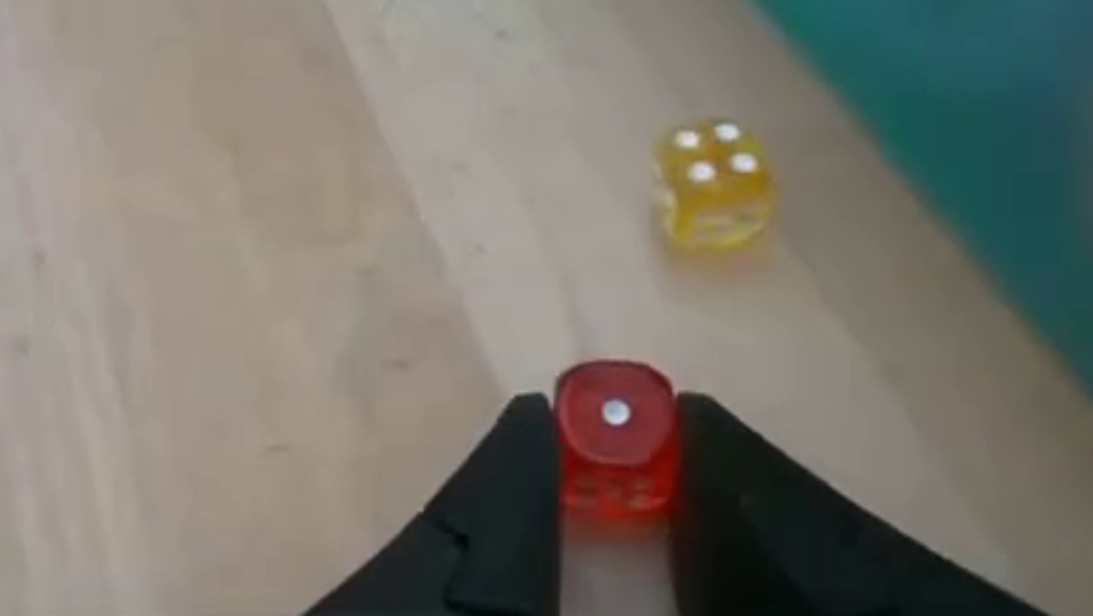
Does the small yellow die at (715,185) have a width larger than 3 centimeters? No
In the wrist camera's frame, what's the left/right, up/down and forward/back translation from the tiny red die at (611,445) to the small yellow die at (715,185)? Right 1.8 centimeters, up 3.2 centimeters, forward 3.2 centimeters
